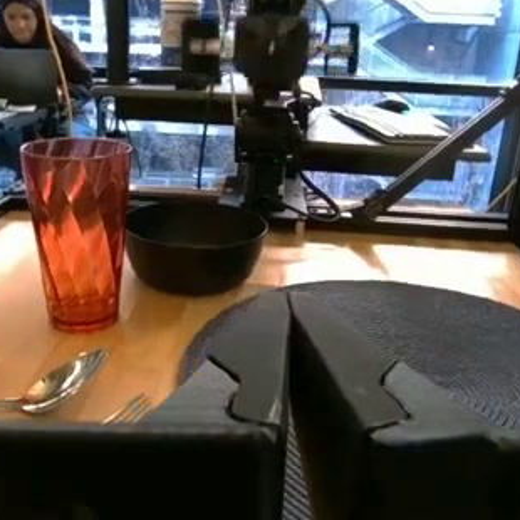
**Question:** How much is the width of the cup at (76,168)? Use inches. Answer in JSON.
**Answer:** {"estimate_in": 2.9}

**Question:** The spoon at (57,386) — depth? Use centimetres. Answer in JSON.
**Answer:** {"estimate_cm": 38.2}

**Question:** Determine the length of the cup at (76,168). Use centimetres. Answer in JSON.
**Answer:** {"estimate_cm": 17.2}

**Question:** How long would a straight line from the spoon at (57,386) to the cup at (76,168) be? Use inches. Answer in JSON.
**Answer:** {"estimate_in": 6.6}

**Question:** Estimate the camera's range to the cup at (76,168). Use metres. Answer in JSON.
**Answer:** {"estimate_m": 0.434}

